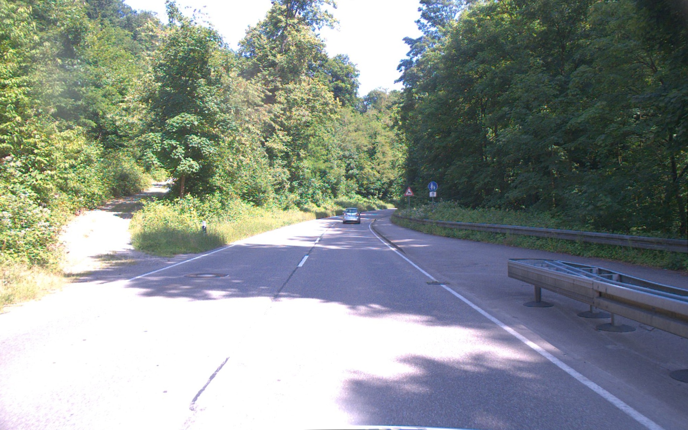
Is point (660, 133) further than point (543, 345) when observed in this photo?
Yes

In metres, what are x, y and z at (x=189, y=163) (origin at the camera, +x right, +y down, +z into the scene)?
(-7.48, -2.13, 27.10)

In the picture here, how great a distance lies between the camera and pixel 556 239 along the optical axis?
20737 millimetres

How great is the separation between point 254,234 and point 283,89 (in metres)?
34.3

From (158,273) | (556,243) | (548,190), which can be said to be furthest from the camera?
(548,190)

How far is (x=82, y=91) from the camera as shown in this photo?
32484mm

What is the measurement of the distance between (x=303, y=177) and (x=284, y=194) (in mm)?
7873

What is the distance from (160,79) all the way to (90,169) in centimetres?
642

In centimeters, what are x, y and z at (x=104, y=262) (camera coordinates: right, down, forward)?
(-704, 139, 1664)

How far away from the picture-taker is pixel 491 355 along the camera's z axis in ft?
20.5

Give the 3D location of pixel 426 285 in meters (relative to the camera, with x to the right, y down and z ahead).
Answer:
(1.69, 1.55, 12.70)

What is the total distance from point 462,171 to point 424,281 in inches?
1136

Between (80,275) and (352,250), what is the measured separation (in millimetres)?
11729

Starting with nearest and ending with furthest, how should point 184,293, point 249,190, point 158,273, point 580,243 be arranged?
point 184,293, point 158,273, point 580,243, point 249,190

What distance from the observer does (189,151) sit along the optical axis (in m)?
27.6

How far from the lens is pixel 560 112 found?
85.0 ft

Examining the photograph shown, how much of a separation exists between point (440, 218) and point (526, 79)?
9.92m

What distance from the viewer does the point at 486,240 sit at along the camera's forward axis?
25.6 metres

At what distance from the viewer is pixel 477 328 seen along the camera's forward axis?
26.3ft

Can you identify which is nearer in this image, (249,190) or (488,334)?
(488,334)

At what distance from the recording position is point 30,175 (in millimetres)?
16570

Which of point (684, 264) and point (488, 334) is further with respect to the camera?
point (684, 264)

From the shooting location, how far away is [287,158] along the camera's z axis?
6898cm
